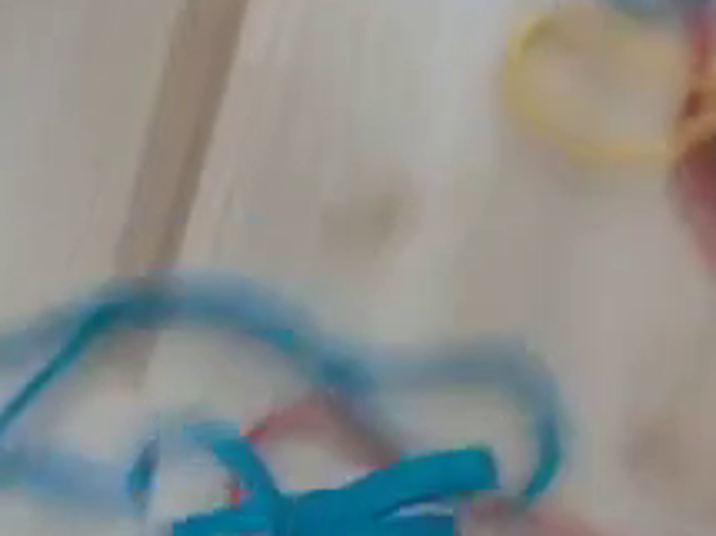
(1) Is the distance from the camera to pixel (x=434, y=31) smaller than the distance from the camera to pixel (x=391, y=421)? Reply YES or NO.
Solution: NO
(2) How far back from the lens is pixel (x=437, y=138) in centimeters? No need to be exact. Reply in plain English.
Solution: Its depth is about 21 cm.
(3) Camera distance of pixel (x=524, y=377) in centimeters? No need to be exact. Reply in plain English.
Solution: 20 cm or so.
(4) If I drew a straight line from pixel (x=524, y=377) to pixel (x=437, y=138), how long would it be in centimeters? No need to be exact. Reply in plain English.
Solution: That's roughly 5 cm.
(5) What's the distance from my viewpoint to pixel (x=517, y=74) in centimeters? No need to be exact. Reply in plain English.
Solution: Depth: 22 cm.
